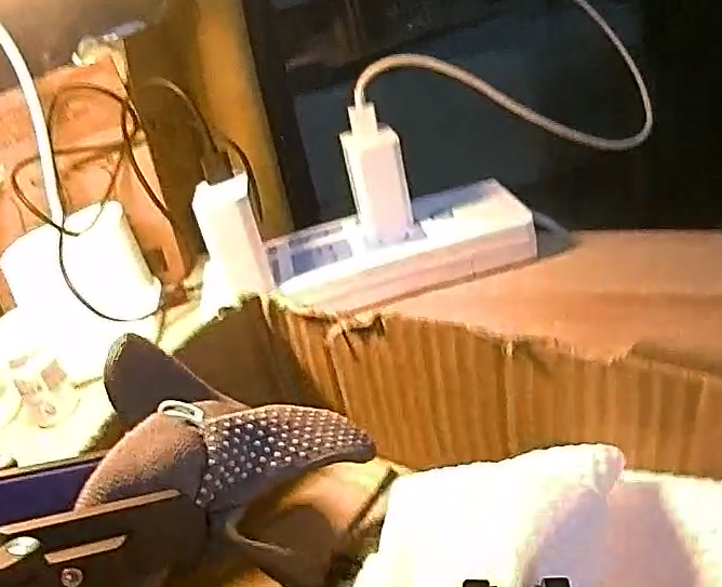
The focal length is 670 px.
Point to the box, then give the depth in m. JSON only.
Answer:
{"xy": [627, 387], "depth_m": 0.165}

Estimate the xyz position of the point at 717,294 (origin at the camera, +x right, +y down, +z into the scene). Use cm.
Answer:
(17.7, -0.4, 30.1)

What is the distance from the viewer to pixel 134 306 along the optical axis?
40.3 centimetres

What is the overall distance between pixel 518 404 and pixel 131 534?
116 mm

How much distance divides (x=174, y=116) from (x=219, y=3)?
91 mm

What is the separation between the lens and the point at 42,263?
384 millimetres

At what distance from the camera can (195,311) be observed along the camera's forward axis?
419 mm

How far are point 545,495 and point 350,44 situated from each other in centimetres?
54.2

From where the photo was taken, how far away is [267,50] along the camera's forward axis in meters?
0.532

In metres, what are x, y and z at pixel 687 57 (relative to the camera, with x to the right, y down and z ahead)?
(0.361, -0.294, 0.682)

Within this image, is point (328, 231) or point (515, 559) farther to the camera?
point (328, 231)

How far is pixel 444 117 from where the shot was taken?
2.215 feet

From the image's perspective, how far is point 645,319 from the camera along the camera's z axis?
296 millimetres

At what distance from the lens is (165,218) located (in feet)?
1.449

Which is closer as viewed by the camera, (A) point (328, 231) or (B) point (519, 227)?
(B) point (519, 227)

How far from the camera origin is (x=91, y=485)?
15.9 centimetres

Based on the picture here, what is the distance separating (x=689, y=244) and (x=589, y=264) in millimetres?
62

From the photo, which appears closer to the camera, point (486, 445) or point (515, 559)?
point (515, 559)
